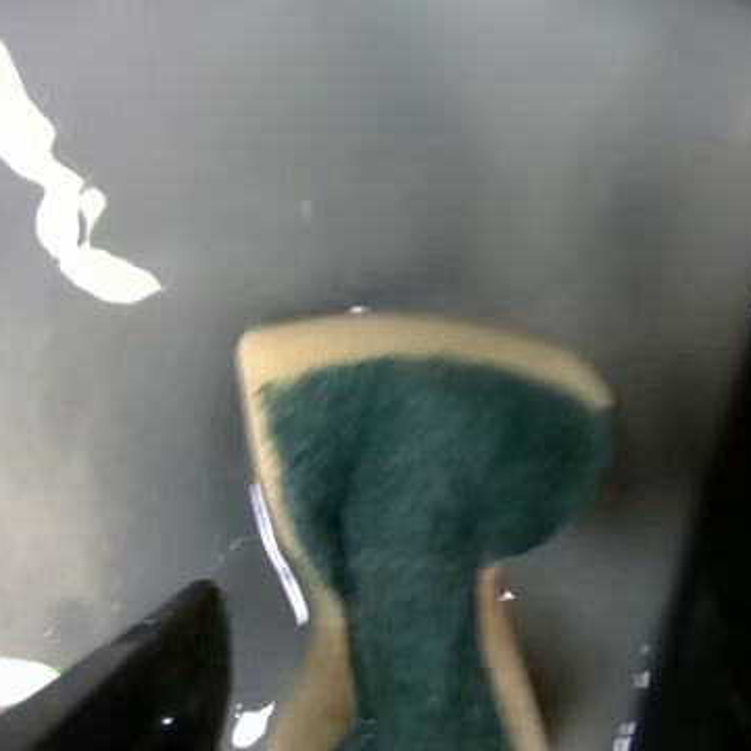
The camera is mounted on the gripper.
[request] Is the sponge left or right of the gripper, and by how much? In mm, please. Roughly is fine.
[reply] left by 3 mm
